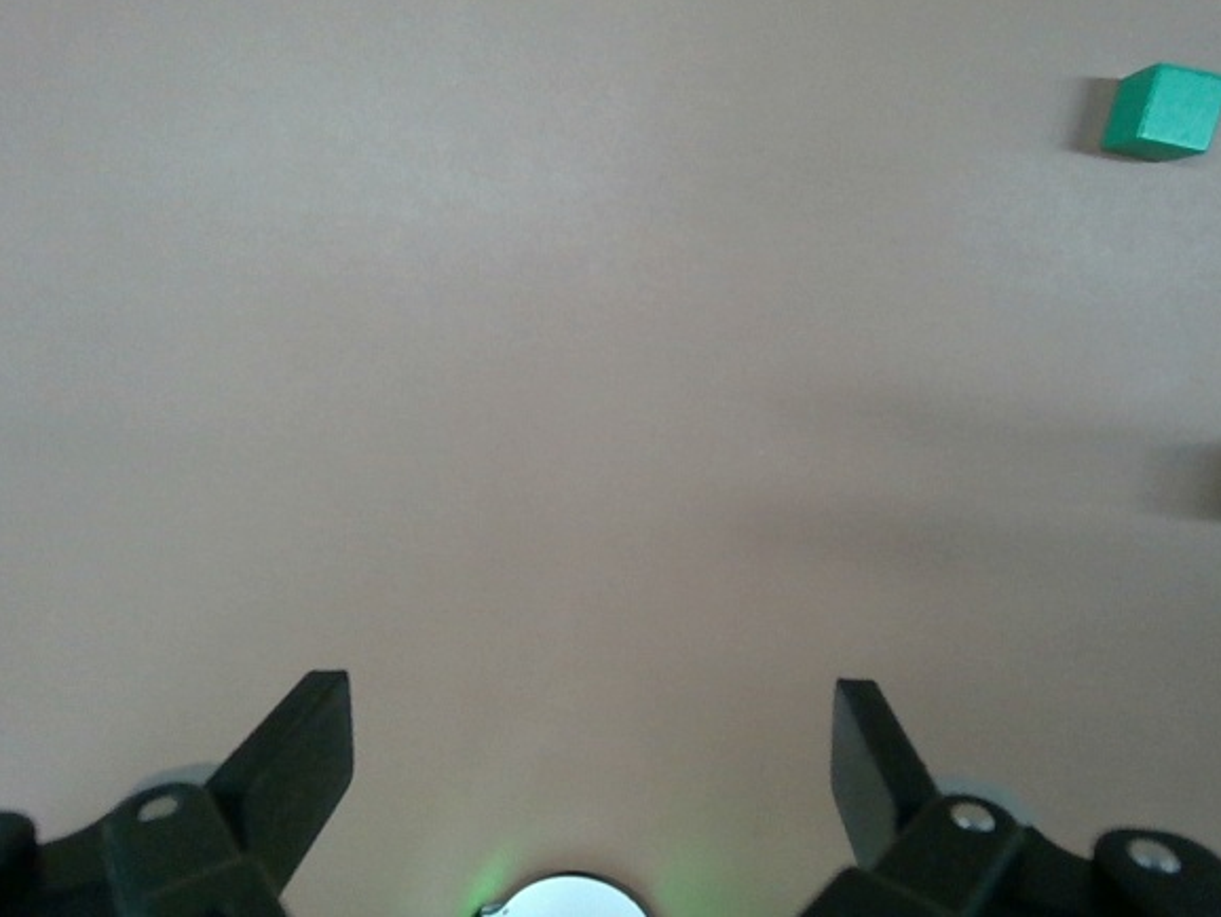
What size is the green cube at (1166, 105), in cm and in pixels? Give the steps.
Real size ≈ 6.1 cm
Edge pixels: (1155, 159), (1176, 66)
Size in pixels = √((1176 - 1155)² + (159 - 66)²) = 95 px
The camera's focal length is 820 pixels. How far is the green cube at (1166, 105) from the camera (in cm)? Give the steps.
Depth = focal length × real size / size in pixels = 820 × 6.1 / 95 = 52.7 cm
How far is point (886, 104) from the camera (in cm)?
59.0
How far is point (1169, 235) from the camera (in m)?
0.598
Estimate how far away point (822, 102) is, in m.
0.592
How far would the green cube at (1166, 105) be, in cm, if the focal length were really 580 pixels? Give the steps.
Depth = focal length × real size / size in pixels = 580 × 6.1 / 95 = 37.2 cm
